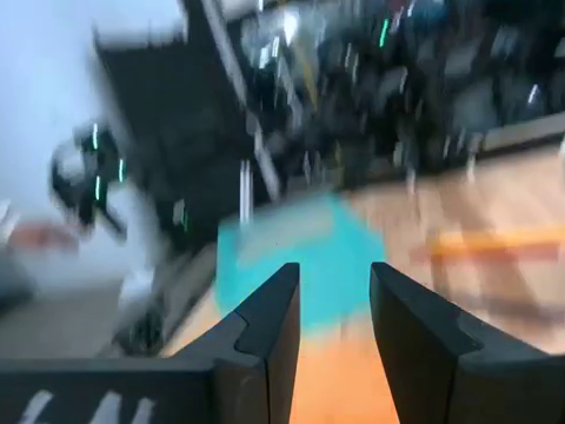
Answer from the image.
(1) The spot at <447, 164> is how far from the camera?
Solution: about 691 millimeters
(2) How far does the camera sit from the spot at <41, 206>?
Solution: about 3263 millimeters
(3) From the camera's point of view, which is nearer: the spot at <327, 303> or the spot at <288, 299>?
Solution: the spot at <288, 299>
